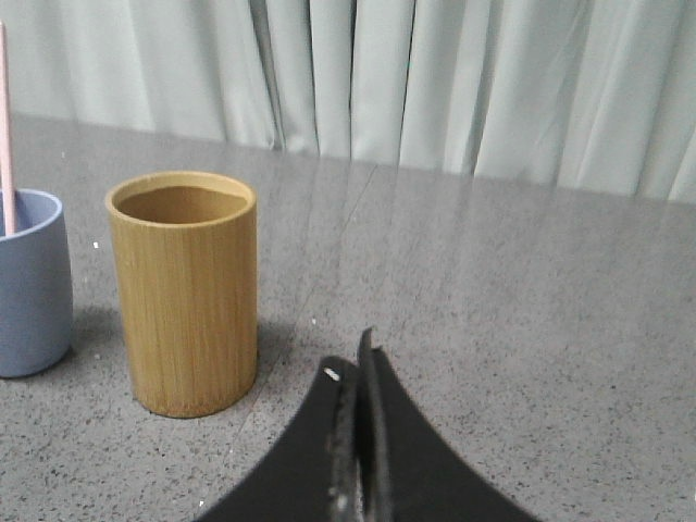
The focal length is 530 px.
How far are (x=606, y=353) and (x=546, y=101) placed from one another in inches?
15.82

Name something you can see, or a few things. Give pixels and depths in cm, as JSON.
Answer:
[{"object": "curtain", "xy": [457, 77], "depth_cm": 71.7}]

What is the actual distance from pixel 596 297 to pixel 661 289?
7.5cm

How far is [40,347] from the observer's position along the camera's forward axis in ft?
1.140

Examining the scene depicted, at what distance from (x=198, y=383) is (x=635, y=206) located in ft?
1.999

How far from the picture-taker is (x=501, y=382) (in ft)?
1.237

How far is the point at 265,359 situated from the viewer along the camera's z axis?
1.256 feet

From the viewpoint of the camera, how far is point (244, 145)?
0.816 m

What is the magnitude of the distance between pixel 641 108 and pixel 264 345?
1.857 feet

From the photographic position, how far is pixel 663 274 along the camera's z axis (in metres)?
0.536

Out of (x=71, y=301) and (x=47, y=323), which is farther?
(x=71, y=301)

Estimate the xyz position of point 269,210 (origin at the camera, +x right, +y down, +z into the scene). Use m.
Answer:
(-0.086, -0.044, 0.612)

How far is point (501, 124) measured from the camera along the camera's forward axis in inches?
28.48

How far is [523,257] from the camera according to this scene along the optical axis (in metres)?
0.548

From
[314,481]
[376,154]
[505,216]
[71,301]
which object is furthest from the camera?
[376,154]

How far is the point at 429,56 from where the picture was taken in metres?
0.697

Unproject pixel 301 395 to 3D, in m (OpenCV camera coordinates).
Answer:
(-0.028, 0.097, 0.354)

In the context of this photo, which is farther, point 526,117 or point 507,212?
point 526,117
